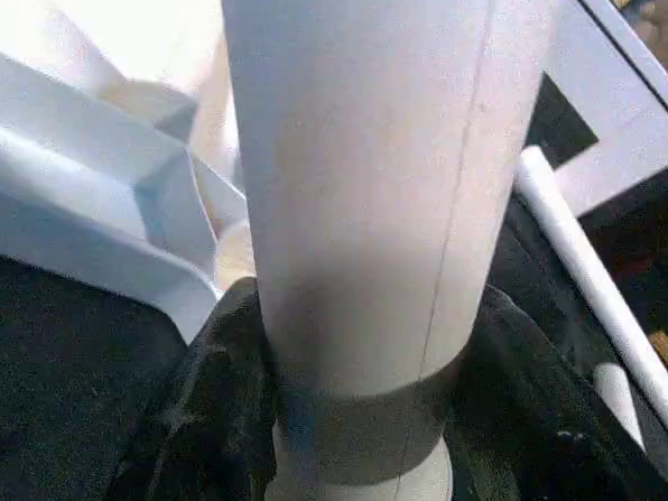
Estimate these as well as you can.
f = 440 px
How far back from the lens is the leg at (358,211)?
Options: 21 millimetres | 56 millimetres | 34 millimetres | 91 millimetres
56 millimetres
How far does the spot at (410,497) lie from the point of view of this shot?
Options: 101 millimetres | 151 millimetres
101 millimetres
Find the distance between the spot at (508,312) and the camera.
Options: 84 millimetres | 35 millimetres | 22 millimetres | 54 millimetres
84 millimetres
